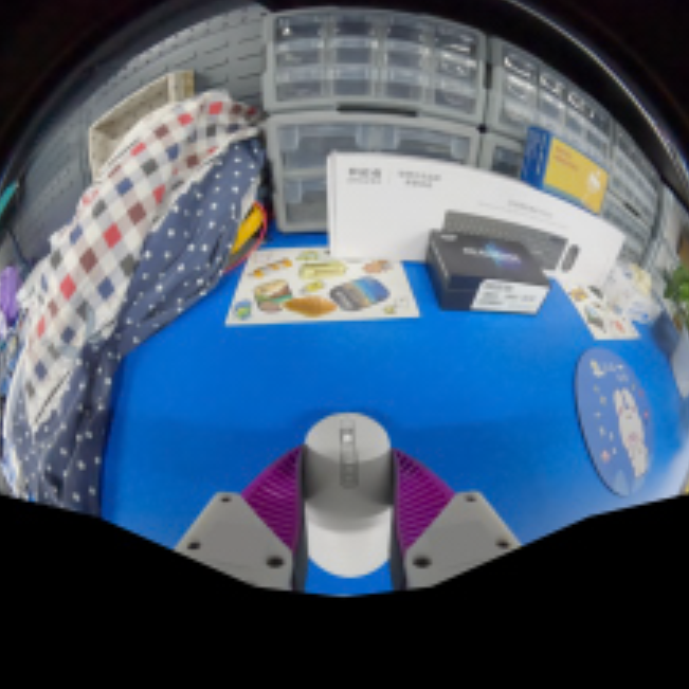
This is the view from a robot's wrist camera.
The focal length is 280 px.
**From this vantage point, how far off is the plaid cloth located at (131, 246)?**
209mm.

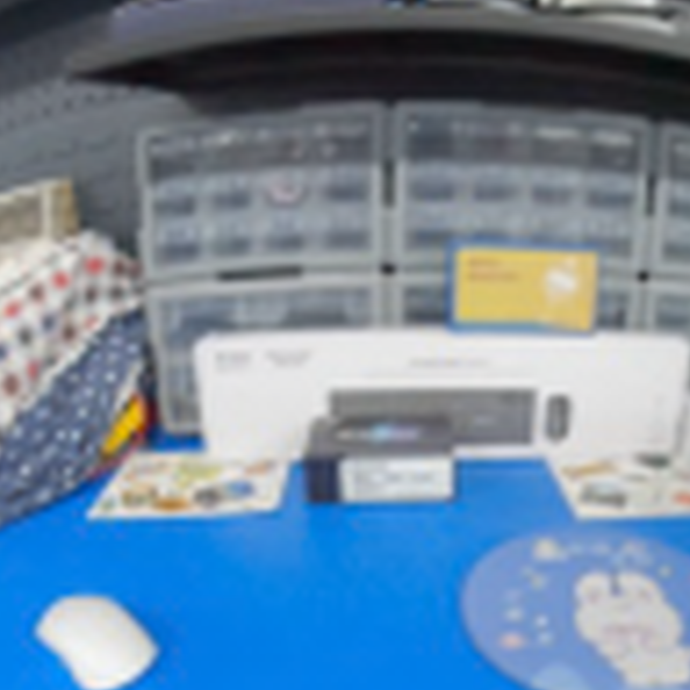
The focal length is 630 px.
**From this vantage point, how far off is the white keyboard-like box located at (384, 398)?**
655mm.

